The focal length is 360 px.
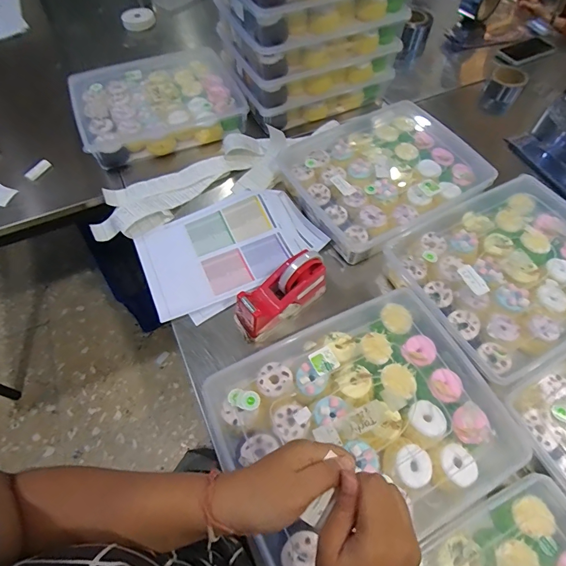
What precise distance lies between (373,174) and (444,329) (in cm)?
34.3

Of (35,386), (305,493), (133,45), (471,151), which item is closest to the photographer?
(305,493)

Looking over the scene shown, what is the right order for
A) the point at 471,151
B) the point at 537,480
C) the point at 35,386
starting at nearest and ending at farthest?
the point at 537,480, the point at 471,151, the point at 35,386

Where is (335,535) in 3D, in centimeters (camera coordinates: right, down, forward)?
(3.8, 18.0, 26.0)

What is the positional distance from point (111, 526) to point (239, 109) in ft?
2.624

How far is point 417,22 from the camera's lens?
107.8cm

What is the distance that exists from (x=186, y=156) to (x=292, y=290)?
487 mm

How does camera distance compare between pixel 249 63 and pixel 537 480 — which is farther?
pixel 249 63

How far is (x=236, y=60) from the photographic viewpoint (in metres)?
0.868

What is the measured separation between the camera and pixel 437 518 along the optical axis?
1.407 ft

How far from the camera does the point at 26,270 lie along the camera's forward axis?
1.501 m

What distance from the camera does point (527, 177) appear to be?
708mm

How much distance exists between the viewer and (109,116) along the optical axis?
81.0 cm

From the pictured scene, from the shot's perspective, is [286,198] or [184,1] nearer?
[286,198]

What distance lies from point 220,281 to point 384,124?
51.6 cm

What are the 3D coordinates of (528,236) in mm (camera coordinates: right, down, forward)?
(442, -84, 655)

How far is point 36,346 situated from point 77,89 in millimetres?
946

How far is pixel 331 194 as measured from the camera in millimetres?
734

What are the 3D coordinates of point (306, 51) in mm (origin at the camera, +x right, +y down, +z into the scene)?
(50, -489, 769)

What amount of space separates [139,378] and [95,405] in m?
0.162

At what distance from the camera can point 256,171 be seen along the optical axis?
79.0cm

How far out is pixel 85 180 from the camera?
0.863 metres

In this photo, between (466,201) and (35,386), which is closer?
(466,201)
